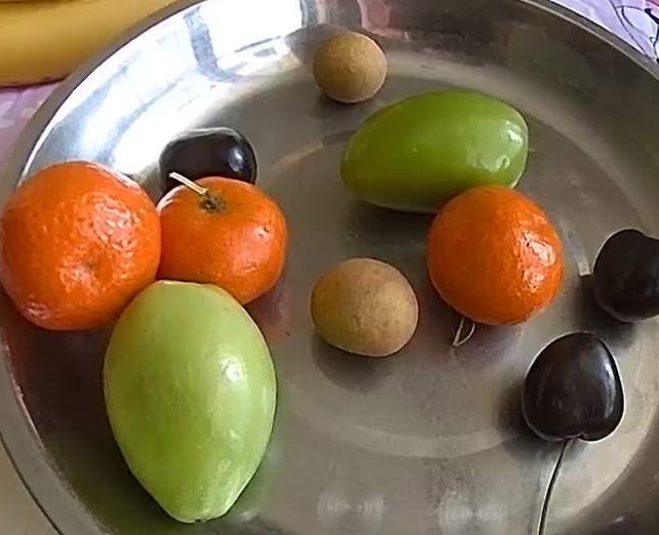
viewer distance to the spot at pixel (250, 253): 157 mm
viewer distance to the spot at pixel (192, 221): 156 mm
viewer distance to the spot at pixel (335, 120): 220 mm
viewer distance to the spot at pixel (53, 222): 130 mm
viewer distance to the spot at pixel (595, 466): 153 mm
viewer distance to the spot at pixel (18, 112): 222 mm
